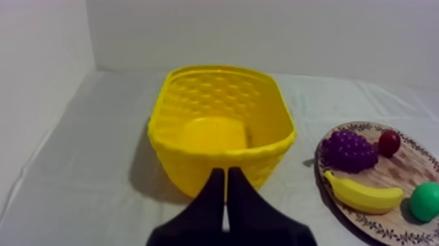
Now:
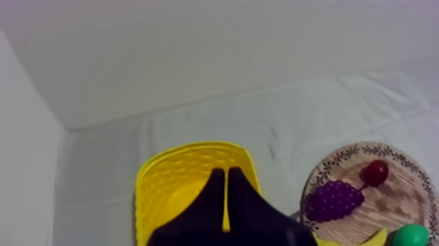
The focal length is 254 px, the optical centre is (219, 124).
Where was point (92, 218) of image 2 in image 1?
[98, 129]
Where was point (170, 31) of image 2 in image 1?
out of view
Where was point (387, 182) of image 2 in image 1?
[398, 157]
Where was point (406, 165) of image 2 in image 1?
[417, 148]
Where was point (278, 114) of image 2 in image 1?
[299, 91]
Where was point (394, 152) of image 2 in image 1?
[404, 136]
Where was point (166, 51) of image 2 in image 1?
[213, 13]
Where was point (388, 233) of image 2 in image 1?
[403, 197]
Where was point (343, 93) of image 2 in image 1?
[359, 92]
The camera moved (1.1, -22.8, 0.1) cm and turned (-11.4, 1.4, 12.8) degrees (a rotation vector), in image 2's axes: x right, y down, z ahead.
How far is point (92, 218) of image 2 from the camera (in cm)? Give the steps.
Match in image 1: (98, 129)
Lens distortion: too large to triangulate
Estimated depth ≈ 46.8 cm
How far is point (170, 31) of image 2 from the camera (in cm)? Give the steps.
Match in image 1: out of view, so can't triangulate
Estimated depth ≈ 51.1 cm
